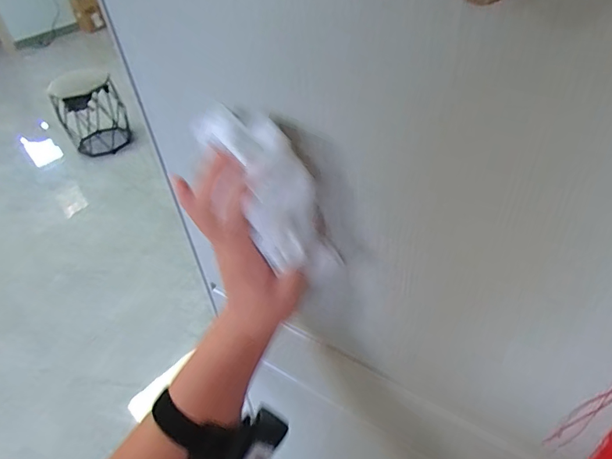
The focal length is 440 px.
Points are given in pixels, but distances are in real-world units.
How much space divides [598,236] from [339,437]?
115.2 centimetres

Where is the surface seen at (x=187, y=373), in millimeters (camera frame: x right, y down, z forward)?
(-97, 117, 360)

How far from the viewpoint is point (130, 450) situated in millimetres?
349

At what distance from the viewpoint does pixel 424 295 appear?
0.994 ft

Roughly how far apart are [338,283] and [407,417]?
0.173 metres

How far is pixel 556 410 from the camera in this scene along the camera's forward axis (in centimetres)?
30.0

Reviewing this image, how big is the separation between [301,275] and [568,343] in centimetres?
17.1

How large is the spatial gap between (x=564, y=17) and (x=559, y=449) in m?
0.303

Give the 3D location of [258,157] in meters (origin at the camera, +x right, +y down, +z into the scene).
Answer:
(-0.029, -0.044, 0.270)

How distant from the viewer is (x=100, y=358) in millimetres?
1680

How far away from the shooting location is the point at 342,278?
0.340 metres

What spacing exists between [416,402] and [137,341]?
1.546 meters

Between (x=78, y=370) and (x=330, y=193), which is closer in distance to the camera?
(x=330, y=193)

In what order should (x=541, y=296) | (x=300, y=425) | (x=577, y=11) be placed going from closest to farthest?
(x=577, y=11), (x=541, y=296), (x=300, y=425)

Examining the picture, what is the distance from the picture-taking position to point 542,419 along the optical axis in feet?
1.040

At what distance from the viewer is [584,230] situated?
206 mm

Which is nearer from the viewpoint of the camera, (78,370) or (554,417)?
(554,417)

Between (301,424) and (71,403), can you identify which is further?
(71,403)

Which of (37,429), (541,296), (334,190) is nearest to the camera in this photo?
(541,296)

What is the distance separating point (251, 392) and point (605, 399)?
1030mm

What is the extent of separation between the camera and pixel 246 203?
281 millimetres

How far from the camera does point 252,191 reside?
0.277 meters

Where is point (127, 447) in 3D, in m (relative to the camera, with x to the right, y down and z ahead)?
(-0.141, 0.172, 0.350)
